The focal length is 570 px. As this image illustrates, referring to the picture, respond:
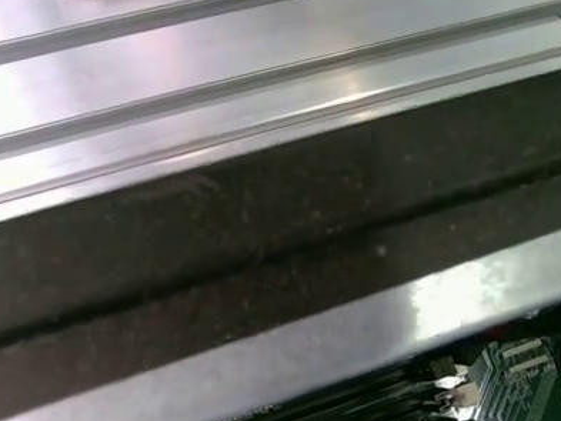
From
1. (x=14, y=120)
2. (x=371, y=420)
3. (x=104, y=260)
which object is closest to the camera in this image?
(x=104, y=260)

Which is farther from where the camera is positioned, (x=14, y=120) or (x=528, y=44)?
(x=528, y=44)

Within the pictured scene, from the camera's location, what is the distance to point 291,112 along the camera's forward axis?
9.33 inches

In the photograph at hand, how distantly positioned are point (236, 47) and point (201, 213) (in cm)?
21.3

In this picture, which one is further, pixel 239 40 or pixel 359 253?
pixel 239 40

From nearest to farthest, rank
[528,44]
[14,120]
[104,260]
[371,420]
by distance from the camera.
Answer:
[104,260] < [371,420] < [14,120] < [528,44]

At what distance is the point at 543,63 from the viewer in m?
0.253

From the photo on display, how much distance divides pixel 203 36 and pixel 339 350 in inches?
8.71

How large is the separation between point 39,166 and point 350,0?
0.149 metres

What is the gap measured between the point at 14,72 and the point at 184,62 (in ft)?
0.221

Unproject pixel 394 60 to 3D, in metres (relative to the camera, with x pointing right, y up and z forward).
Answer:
(0.050, 0.065, 0.247)

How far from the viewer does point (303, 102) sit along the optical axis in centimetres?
23.9

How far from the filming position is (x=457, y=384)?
17.7 cm

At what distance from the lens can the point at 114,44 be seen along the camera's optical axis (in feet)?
0.783

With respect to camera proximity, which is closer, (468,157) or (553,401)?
(468,157)

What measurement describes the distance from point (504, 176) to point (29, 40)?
235 mm

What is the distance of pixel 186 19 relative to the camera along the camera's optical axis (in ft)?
0.801

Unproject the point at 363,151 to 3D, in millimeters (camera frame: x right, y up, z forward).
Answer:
(6, 5, 44)

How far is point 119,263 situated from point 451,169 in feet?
0.087

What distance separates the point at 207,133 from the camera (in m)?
0.232

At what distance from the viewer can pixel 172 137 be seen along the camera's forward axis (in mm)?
230

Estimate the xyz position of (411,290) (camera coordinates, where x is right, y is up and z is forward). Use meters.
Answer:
(0.010, -0.006, 0.043)

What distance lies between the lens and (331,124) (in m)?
0.237
